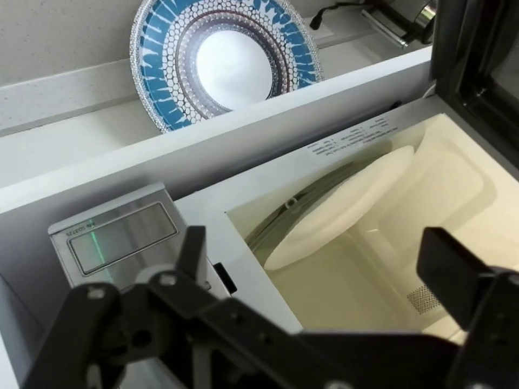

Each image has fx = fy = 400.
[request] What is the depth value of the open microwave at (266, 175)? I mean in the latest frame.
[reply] 0.376 m
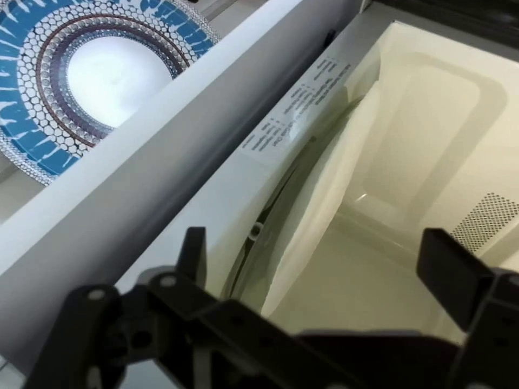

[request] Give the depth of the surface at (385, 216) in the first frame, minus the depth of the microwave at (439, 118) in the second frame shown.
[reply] 0.245 m
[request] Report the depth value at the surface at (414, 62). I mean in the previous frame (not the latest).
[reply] 0.457 m
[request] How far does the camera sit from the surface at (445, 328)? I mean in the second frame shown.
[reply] 0.526 m
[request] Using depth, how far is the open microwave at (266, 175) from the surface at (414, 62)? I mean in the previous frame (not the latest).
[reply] 0.226 m
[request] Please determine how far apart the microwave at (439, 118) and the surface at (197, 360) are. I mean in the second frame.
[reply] 0.387 m
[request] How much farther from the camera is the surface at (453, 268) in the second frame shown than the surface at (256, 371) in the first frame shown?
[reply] 0.061 m
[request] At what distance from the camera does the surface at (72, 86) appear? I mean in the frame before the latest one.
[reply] 0.772 m
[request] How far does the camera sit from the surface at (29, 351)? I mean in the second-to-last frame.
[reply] 0.277 m
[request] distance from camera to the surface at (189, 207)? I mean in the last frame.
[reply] 0.227 m
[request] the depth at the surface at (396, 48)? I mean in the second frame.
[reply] 0.368 m
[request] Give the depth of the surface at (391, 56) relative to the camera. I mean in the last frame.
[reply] 0.377 m
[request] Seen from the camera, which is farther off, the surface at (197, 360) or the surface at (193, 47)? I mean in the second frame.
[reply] the surface at (193, 47)
